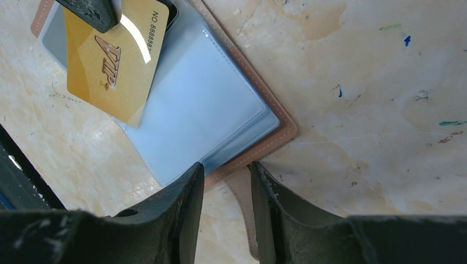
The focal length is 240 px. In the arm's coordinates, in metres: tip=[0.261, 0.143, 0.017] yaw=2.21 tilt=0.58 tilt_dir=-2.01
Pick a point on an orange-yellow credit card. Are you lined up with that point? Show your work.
Orange-yellow credit card: at (114, 56)
Going straight down, the gripper lands at: (227, 166)
Gap right in the picture ≈ -0.065 m
Gap up in the picture ≈ 0.065 m
Picture right, in the arm's axes = (cos(yaw), sin(yaw)) = (cos(2.21), sin(2.21)) = (-0.597, 0.803)
Picture up, in the arm's axes = (-sin(yaw), cos(yaw)) = (-0.803, -0.597)
Move = gap right × picture right + gap up × picture up = -0.065 × (-0.597, 0.803) + 0.065 × (-0.803, -0.597) = (-0.013, -0.091) m
Goal = tip + move = (0.261, 0.143) + (-0.013, -0.091) = (0.248, 0.052) m
Length of the move = √((-0.013)² + (-0.091)²) = 0.092 m
Lined up (within 0.02 m)? 0.092 ≥ 0.02, so no
